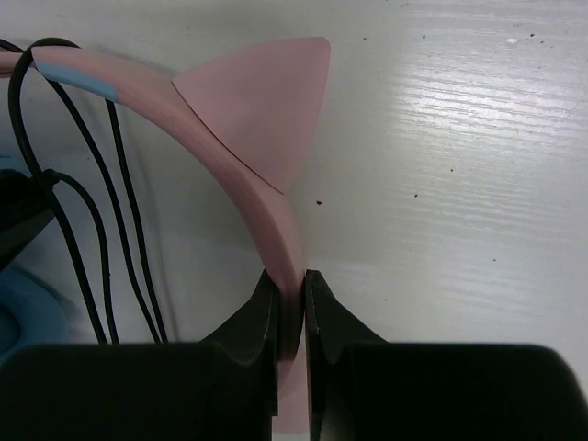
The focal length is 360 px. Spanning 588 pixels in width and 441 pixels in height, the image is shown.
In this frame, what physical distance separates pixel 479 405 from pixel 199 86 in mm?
104

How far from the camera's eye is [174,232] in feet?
0.56

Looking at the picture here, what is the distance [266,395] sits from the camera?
86mm

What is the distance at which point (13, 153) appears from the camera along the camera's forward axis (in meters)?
0.17

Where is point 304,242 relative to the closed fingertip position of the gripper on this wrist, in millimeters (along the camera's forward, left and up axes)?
(14, -5, 14)

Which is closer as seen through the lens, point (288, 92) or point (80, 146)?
point (288, 92)

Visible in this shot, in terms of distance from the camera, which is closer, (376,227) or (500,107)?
(500,107)

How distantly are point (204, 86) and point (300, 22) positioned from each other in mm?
51

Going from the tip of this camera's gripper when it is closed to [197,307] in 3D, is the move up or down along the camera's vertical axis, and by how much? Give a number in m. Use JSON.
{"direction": "down", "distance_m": 0.021}

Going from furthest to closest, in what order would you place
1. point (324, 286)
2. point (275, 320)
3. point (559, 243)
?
point (559, 243)
point (324, 286)
point (275, 320)

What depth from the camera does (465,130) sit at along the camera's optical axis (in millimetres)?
136

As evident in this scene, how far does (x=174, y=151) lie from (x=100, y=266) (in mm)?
77

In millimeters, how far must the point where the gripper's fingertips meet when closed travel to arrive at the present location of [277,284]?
29

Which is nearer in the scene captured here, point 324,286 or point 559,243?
point 324,286

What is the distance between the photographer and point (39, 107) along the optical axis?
15.9 centimetres

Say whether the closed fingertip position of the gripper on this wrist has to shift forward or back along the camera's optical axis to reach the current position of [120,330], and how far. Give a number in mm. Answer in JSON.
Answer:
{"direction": "forward", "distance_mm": 49}

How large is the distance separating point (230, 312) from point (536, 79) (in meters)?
0.16

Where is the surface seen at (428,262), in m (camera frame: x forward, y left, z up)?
(0.157, -0.056, -0.016)

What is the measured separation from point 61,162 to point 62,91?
33 millimetres

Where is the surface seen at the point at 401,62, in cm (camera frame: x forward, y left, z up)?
(13.2, -3.7, 6.0)

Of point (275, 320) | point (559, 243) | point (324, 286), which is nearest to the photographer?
point (275, 320)

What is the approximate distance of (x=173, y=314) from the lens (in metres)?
0.19

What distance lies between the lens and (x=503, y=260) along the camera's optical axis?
152mm

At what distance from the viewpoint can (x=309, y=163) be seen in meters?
0.15

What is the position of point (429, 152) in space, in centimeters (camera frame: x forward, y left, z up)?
(14.1, -5.1, 2.8)

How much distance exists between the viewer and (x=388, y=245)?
158 mm

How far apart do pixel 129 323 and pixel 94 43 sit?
13.7cm
